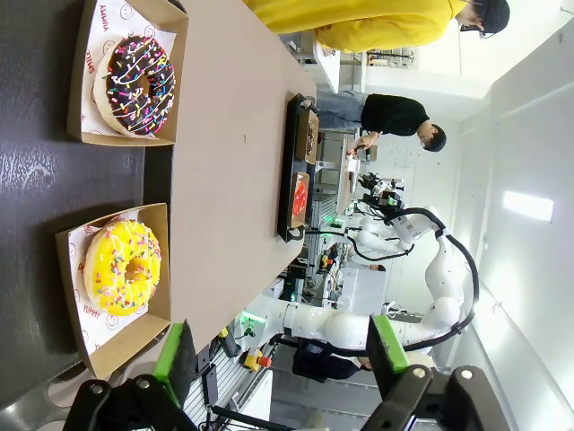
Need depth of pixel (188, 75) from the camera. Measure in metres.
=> 0.378 m.
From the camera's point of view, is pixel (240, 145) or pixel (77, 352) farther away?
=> Pixel (240, 145).
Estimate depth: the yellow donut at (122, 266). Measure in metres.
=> 0.257 m.
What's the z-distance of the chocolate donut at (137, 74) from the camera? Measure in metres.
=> 0.233 m.
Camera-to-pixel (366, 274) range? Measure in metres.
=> 2.533 m.
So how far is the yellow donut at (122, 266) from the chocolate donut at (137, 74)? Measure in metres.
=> 0.165 m.
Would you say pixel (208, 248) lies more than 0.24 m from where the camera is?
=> Yes.
